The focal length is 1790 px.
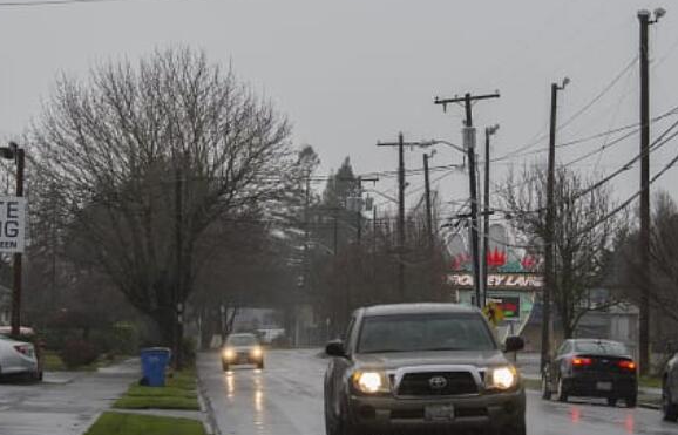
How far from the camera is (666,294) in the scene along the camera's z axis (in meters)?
66.1

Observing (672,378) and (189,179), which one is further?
(189,179)

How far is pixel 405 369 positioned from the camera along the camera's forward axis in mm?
18081

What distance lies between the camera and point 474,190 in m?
66.8

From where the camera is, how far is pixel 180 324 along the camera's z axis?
6307 cm

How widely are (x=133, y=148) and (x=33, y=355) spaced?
19448mm

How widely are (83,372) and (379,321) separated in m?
39.8

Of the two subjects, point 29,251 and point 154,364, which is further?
point 29,251

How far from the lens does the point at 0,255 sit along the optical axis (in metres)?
26.3

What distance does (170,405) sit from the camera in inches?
1400

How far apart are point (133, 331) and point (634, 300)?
22.7 m

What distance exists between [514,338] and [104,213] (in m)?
47.0

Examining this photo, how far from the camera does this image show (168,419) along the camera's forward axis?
29925 mm

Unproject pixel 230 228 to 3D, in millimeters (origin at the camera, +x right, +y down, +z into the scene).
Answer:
(-3947, 385, 65465)

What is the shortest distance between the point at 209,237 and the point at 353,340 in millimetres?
46269

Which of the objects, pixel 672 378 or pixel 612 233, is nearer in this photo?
pixel 672 378

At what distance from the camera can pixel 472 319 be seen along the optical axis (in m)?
19.9

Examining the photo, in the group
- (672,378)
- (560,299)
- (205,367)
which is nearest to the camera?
(672,378)

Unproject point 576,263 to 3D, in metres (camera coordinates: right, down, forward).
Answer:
(8.38, 1.62, 62.81)

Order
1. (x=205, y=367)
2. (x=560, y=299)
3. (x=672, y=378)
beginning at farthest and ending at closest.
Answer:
1. (x=205, y=367)
2. (x=560, y=299)
3. (x=672, y=378)

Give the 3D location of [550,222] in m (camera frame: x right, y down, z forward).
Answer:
(6.96, 0.15, 58.57)

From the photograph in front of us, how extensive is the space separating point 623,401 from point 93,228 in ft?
87.4

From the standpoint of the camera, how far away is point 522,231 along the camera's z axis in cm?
7122
